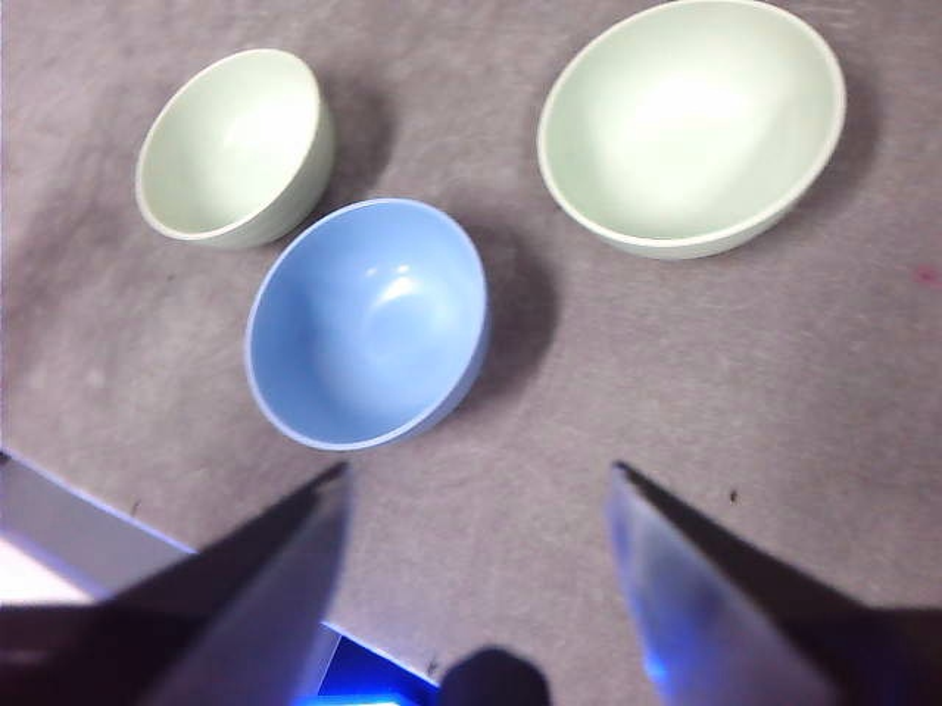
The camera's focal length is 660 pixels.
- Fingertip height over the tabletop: 7.9 inches
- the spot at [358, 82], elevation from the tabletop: 0.0 inches
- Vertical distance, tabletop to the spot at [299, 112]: 1.0 inches
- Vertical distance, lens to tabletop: 12.9 inches
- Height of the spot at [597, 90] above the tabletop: 1.3 inches
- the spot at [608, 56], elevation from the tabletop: 1.7 inches
